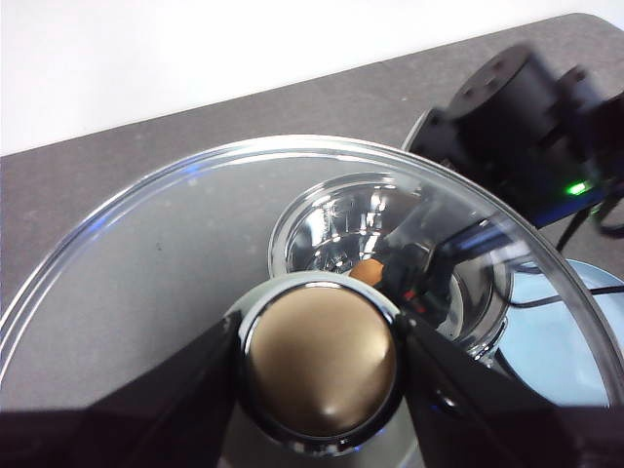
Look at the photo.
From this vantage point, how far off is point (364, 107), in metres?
around 0.828 m
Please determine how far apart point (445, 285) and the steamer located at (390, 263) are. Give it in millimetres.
around 29 mm
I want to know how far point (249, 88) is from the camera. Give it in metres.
around 0.848 m
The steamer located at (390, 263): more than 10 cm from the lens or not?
yes
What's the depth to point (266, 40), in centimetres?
around 78.8 cm
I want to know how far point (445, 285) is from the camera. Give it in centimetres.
around 22.3 cm
